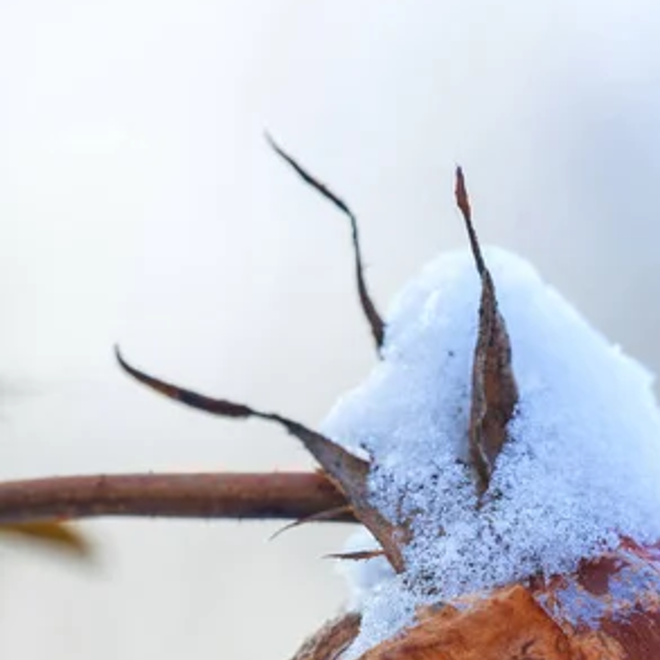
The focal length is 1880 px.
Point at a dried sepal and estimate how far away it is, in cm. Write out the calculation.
Pixel: (487, 366)
Endpoints: (460, 170), (485, 489)
Span in the image = sqrt((485 - 460)^2 + (489 - 170)^2) = 320 px
Real span ≈ 2.5 cm
Depth = focal length * real span / span in the image = 1880 * 2.5 / 320 = 14.7 cm
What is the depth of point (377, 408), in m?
0.153
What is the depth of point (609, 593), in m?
0.140
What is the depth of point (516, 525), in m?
0.143
